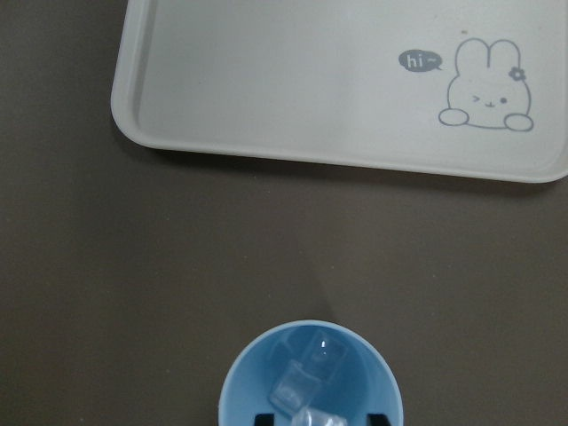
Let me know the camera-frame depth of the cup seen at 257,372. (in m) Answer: Approximately 0.224 m.
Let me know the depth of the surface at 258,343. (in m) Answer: Approximately 0.190 m.
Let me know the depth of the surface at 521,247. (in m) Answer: Approximately 0.255 m.
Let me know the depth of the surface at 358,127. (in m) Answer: Approximately 0.273 m.
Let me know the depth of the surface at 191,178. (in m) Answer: Approximately 0.277 m.
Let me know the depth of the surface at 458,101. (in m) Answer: Approximately 0.270 m.
